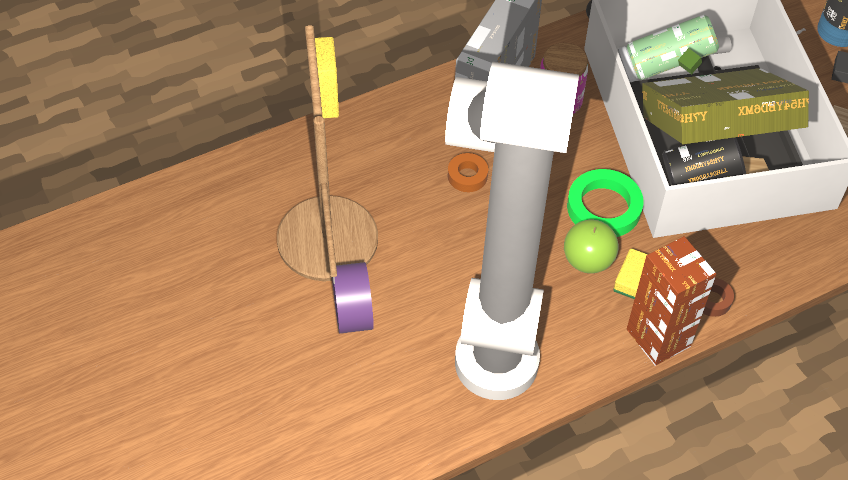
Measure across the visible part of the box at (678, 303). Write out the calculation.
Actual span ≈ 9.4 cm
Opposite edges: (637, 289), (702, 312)
Span in the image = √((702 - 637)² + (312 - 289)²) = 69 px
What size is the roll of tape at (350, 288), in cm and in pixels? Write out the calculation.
Actual span ≈ 9.4 cm
Opposite edges: (348, 264), (356, 331)
Span in the image = √((356 - 348)² + (331 - 264)²) = 67 px
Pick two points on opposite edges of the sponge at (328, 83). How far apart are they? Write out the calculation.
Actual span ≈ 12.2 cm
Opposite edges: (324, 37), (331, 117)
Span in the image = √((331 - 324)² + (117 - 37)²) = 80 px
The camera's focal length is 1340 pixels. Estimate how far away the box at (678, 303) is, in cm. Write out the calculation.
Distance from the camera = focal length × actual span / span in the image = 1340 × 9.4 / 69 = 182.6 cm
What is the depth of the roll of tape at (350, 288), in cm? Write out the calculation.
Distance from the camera = focal length × actual span / span in the image = 1340 × 9.4 / 67 = 188.0 cm
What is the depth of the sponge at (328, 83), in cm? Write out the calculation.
Distance from the camera = focal length × actual span / span in the image = 1340 × 12.2 / 80 = 204.3 cm
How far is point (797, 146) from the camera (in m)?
2.156
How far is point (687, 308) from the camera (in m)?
1.821
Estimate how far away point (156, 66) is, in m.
3.442
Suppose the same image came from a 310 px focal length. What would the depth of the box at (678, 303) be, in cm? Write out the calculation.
Distance from the camera = focal length × actual span / span in the image = 310 × 9.4 / 69 = 42.2 cm
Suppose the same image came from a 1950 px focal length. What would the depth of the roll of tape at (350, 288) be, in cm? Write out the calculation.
Distance from the camera = focal length × actual span / span in the image = 1950 × 9.4 / 67 = 273.6 cm
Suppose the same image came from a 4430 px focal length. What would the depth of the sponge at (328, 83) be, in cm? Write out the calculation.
Distance from the camera = focal length × actual span / span in the image = 4430 × 12.2 / 80 = 675.6 cm
